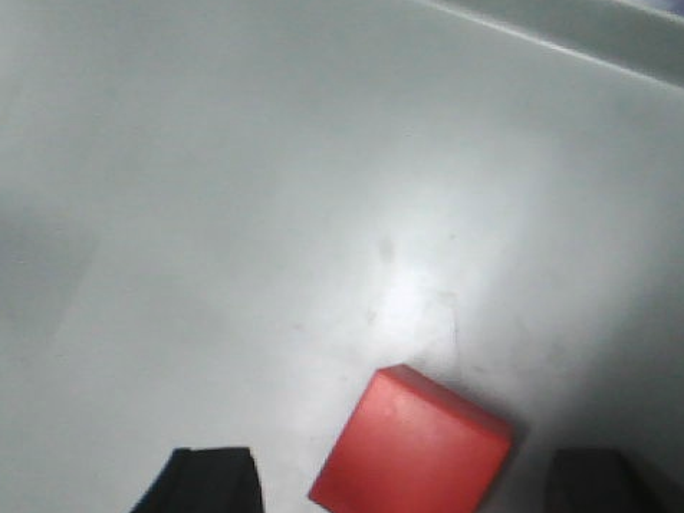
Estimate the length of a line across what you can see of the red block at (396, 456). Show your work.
Real size ≈ 3.5 cm
Opposite edges: (344, 426), (479, 505)
Size in the image = √((479 − 344)² + (505 − 426)²) = 156 px
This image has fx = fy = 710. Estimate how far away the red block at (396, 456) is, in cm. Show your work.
Distance = focal length × real size / size in the image = 710 × 3.5 / 156 = 15.9 cm
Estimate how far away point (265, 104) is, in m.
0.20
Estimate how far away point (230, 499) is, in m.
0.10
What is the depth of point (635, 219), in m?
0.18
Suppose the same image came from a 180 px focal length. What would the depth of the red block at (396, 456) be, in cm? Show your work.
Distance = focal length × real size / size in the image = 180 × 3.5 / 156 = 4.0 cm
